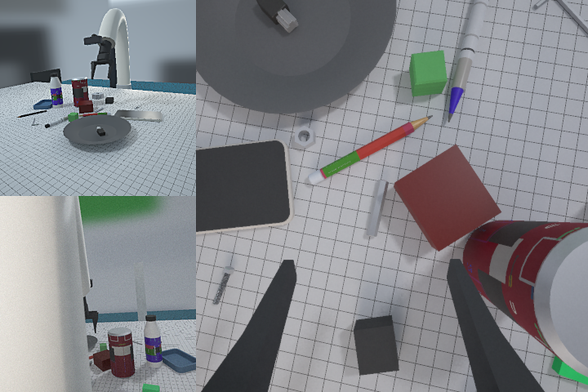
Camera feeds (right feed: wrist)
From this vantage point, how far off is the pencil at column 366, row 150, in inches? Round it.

Approximately 9 in.

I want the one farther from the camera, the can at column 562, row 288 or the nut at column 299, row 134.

The nut.

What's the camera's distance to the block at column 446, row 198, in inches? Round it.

Approximately 8 in.

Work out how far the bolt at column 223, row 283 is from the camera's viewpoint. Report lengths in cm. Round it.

Approximately 23 cm.

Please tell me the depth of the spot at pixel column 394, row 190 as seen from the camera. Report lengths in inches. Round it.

Approximately 10 in.

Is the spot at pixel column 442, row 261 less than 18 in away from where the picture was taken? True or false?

True.

